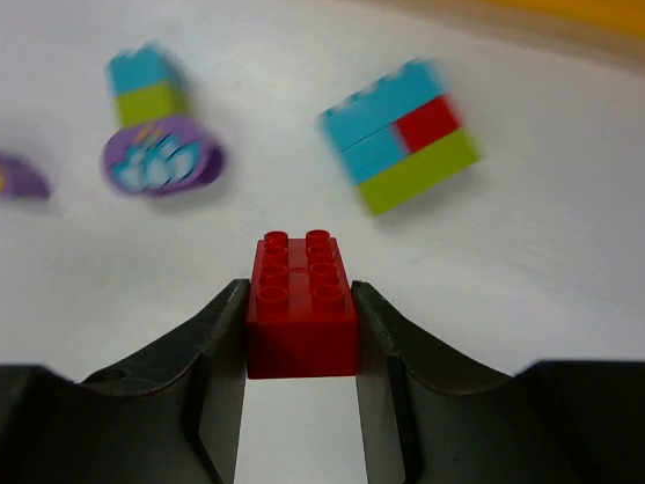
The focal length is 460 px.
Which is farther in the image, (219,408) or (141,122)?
(141,122)

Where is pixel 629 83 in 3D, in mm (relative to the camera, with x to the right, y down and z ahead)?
(165, -85, 249)

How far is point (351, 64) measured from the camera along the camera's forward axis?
0.857 feet

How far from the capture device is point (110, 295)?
28.6 cm

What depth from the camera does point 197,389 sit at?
0.076 metres

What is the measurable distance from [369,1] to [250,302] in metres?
0.204

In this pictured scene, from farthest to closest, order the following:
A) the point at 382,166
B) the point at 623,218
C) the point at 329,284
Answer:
the point at 623,218
the point at 382,166
the point at 329,284

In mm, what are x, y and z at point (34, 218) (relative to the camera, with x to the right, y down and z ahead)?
(-189, -15, 287)

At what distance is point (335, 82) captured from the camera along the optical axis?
0.263 metres

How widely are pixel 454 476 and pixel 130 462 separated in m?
0.039

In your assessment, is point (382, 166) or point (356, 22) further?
point (356, 22)

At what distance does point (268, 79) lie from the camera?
26.6 cm

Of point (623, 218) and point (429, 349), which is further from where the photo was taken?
point (623, 218)

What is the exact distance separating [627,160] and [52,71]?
0.345m

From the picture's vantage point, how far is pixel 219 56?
26.8cm

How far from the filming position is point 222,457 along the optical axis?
3.87 inches

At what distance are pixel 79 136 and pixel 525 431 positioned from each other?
0.307 m

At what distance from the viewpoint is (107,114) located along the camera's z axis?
0.277 meters

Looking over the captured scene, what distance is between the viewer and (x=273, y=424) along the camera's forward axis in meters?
0.282

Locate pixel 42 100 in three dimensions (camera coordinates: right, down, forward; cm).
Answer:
(-18.1, -9.1, 28.0)

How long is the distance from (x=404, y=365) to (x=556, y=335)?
0.717ft

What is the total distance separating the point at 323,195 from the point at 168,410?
21.5 centimetres

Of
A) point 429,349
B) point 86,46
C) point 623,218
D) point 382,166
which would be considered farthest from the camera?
point 86,46
